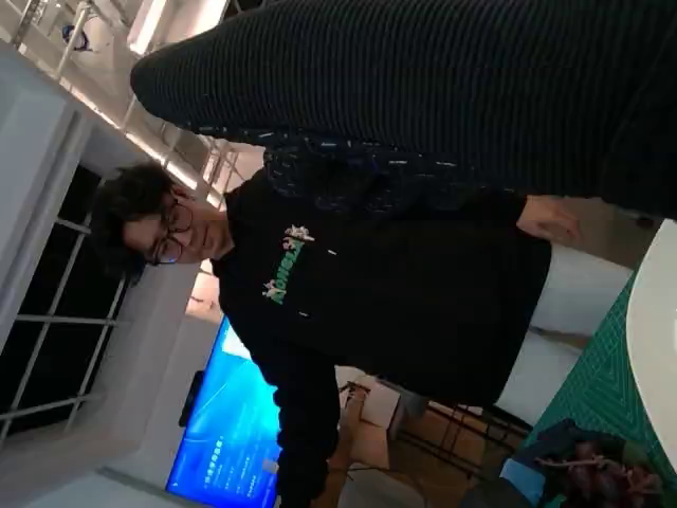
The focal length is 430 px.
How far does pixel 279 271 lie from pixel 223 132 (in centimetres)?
65.9

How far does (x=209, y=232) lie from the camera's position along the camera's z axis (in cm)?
74.3

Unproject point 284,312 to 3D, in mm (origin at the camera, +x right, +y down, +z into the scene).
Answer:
(-92, 104, 737)

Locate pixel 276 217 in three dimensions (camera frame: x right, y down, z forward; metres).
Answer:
(-0.107, -0.061, 0.749)

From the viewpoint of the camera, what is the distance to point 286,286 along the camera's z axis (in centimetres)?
73.0

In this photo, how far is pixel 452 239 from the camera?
68.7cm

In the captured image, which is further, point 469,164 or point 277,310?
point 277,310

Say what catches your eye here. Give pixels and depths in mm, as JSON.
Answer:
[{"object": "person", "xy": [402, 287], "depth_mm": 681}, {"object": "grapes", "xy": [583, 470], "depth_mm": 307}]

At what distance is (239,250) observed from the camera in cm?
78.2

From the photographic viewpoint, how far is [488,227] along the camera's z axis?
0.70 metres

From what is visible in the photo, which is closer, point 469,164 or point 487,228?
point 469,164

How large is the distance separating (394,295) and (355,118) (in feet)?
2.04

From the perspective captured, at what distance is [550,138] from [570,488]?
34.7cm

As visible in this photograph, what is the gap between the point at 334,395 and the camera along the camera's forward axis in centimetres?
83.1

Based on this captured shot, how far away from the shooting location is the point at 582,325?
28.15 inches

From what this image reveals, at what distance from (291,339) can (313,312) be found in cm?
7.8

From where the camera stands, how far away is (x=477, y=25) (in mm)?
61
